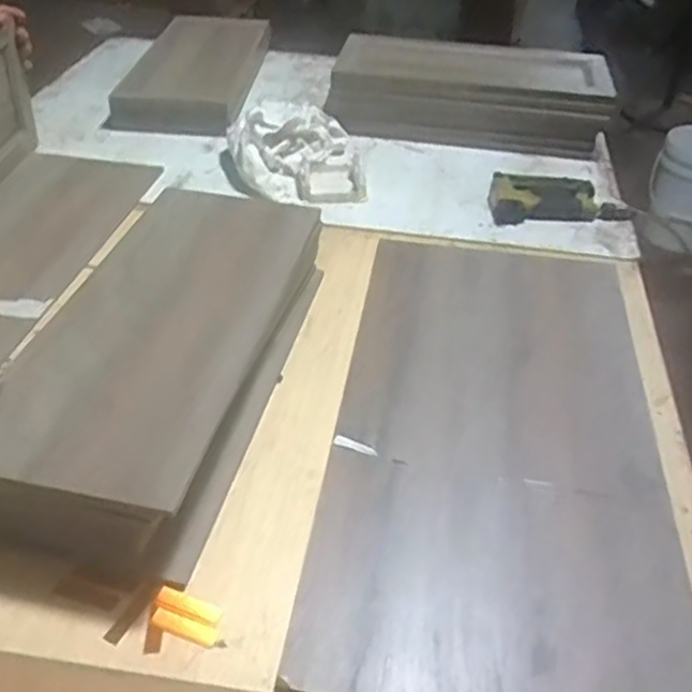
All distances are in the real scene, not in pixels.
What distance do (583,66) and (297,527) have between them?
3.892 ft

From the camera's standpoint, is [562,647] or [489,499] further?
[489,499]

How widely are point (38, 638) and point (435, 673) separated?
1.151 feet

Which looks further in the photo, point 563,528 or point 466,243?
point 466,243

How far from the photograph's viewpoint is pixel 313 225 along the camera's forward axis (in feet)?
3.406

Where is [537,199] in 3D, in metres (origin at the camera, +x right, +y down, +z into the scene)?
(0.339, -0.260, 1.260)

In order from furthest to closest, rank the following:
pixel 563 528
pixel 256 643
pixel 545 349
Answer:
pixel 545 349 > pixel 563 528 > pixel 256 643

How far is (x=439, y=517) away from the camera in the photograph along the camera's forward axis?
744 millimetres

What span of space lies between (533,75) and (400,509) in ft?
3.271

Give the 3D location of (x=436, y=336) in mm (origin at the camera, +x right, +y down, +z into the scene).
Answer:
(124, -13, 975)

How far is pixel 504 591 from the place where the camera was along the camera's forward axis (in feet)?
2.214

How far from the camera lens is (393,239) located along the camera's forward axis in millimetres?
1155

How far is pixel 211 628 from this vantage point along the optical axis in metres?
0.638

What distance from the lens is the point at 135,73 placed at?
1.425 meters

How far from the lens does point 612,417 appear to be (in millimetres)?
872

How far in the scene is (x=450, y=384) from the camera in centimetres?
90.1

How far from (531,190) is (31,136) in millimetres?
953

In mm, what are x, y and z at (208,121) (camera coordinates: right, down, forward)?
(-282, -460, 1455)

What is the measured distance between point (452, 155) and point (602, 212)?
373 mm

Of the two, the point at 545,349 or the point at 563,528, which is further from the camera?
the point at 545,349

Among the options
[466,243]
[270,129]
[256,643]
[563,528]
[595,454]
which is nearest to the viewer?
[256,643]

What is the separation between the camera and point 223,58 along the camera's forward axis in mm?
1618

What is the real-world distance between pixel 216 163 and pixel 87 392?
2.552 ft
